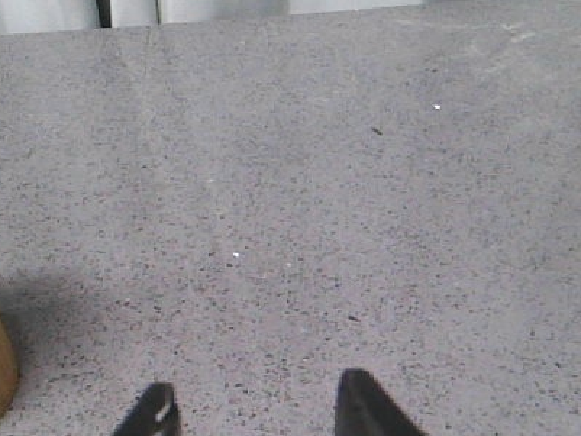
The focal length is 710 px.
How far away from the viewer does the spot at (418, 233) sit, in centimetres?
42.0 centimetres

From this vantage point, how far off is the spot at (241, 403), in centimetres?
33.2 centimetres

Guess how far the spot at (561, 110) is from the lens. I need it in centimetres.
51.5 centimetres

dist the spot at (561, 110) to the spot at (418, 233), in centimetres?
17.1 centimetres

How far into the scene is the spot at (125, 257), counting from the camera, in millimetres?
407 millimetres

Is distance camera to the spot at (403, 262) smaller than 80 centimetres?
yep

